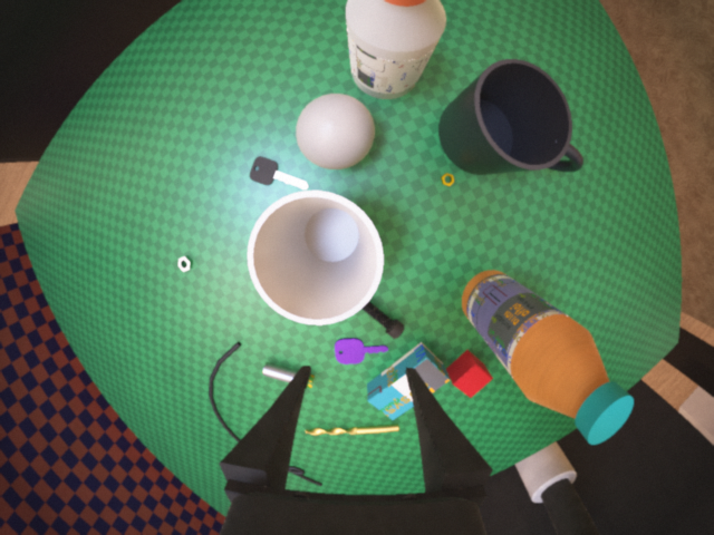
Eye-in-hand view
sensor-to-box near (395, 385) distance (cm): 25
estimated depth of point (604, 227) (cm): 24
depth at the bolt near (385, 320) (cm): 25
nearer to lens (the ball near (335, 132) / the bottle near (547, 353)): bottle
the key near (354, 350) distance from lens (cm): 27
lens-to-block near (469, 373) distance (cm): 25
